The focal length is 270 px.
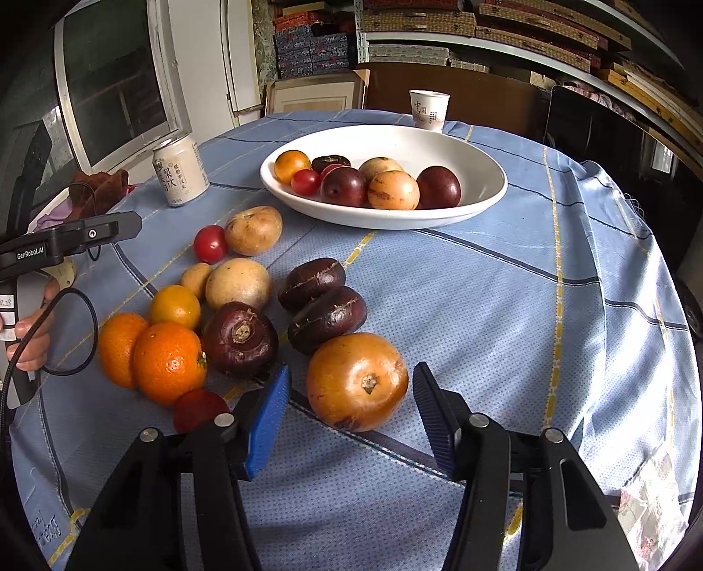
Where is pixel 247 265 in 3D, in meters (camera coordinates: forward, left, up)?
(0.159, 0.066, 0.021)

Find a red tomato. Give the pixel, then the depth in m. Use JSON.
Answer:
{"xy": [211, 244], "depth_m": 0.188}

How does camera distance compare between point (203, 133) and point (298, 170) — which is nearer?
point (298, 170)

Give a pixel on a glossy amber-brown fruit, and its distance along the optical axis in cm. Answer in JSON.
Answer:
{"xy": [357, 381], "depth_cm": 10.1}

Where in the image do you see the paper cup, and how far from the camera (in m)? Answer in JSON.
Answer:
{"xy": [429, 110], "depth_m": 0.365}

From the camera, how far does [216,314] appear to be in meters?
0.14

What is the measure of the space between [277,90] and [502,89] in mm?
1207

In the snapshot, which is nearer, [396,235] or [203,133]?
[396,235]

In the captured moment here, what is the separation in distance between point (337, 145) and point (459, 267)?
0.25m

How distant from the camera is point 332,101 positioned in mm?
1114

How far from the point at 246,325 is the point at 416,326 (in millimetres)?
97

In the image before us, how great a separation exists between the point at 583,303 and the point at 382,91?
134.4 centimetres

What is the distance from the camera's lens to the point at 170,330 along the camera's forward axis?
0.12 m

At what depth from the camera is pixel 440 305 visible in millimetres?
166

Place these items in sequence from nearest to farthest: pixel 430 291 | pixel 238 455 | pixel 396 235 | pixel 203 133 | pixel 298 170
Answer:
pixel 238 455
pixel 430 291
pixel 396 235
pixel 298 170
pixel 203 133

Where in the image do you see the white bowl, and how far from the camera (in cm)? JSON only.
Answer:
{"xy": [483, 175], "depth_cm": 24.9}

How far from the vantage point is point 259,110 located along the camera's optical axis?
1.31m

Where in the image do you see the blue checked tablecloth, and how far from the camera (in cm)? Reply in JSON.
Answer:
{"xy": [483, 307], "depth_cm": 16.2}

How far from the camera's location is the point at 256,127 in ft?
1.72

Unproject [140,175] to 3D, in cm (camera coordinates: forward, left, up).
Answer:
(89.0, 102.1, 59.6)

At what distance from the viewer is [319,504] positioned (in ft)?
0.31

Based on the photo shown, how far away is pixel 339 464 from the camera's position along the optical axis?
0.11m
